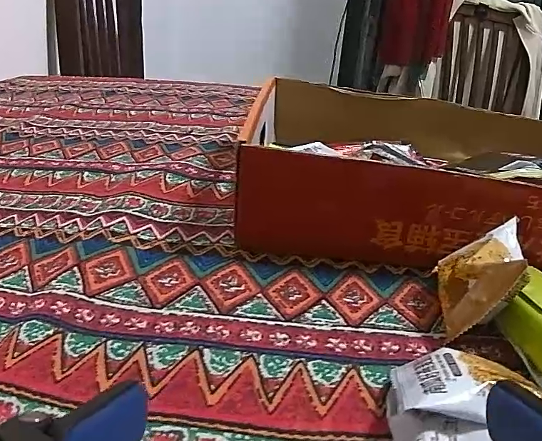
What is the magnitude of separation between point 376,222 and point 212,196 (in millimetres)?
148

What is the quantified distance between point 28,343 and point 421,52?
1613 mm

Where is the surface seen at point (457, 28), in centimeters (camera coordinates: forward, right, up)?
(165.5, 61.9, 66.0)

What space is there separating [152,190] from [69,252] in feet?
0.347

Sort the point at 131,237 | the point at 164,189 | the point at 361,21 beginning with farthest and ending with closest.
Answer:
the point at 361,21
the point at 164,189
the point at 131,237

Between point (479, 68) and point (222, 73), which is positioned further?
point (222, 73)

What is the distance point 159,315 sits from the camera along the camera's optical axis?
0.279 meters

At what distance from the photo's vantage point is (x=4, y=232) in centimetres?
34.5

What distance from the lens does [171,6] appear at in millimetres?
1679

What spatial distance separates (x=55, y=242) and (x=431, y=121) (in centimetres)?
37.7

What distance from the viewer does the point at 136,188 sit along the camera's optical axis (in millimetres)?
416

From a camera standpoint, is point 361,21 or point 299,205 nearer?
point 299,205

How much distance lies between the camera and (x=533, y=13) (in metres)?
1.591

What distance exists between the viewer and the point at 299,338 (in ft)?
0.892

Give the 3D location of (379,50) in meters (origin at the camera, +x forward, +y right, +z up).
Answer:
(1.717, 0.355, 0.578)

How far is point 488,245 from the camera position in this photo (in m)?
0.281

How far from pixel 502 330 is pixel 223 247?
0.182 metres

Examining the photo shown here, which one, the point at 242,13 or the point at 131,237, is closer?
the point at 131,237

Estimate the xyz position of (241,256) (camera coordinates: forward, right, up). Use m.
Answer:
(0.341, -0.019, -0.023)

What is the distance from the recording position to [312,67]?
6.788 ft

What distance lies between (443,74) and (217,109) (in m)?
1.274

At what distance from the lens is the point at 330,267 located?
337 millimetres

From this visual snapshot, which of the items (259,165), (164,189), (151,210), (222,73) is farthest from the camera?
(222,73)
